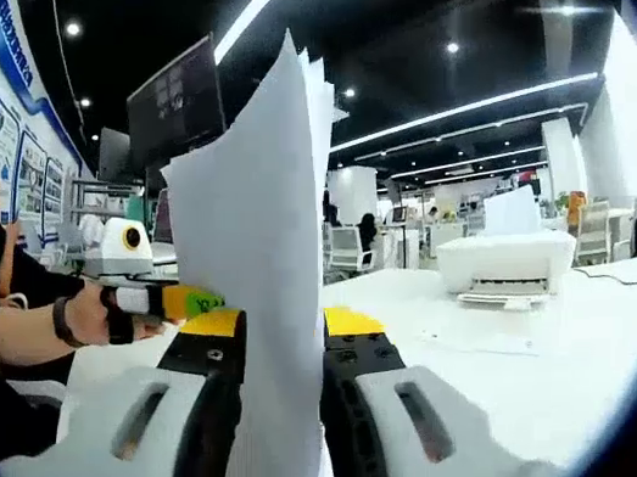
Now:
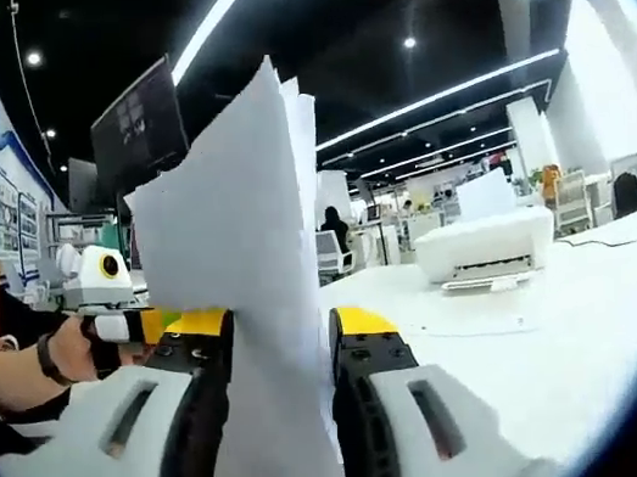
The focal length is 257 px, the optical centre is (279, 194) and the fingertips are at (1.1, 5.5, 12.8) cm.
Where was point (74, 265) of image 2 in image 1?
[97, 235]
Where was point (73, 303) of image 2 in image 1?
[93, 271]
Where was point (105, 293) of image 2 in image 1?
[125, 264]
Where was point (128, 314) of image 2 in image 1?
[150, 288]
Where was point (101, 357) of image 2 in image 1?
[116, 325]
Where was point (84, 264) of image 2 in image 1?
[107, 235]
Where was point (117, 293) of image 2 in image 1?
[136, 264]
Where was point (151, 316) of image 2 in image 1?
[173, 292]
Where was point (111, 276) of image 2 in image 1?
[132, 248]
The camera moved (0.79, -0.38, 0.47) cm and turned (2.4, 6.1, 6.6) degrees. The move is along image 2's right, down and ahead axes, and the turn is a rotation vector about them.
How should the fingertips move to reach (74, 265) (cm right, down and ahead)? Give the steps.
Match in image 1: (97, 235)
Lens distortion: too large to triangulate
Depth by eye ≈ 19.1 cm
Right of the camera ≈ -20.7 cm
Down from the camera ≈ 7.2 cm
Offset = (right, down, depth) − fingertips = (-20.7, 7.2, 19.1) − (1.1, 5.5, 12.8) = (-21.8, 1.7, 6.3) cm
Would closing now pinch that exact spot? no
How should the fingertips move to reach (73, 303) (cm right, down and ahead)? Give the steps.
Match in image 1: (93, 271)
Lens distortion: too large to triangulate
Depth by eye ≈ 17.6 cm
Right of the camera ≈ -20.5 cm
Down from the camera ≈ 10.8 cm
Offset = (right, down, depth) − fingertips = (-20.5, 10.8, 17.6) − (1.1, 5.5, 12.8) = (-21.6, 5.3, 4.8) cm
Would closing now pinch that exact spot? no
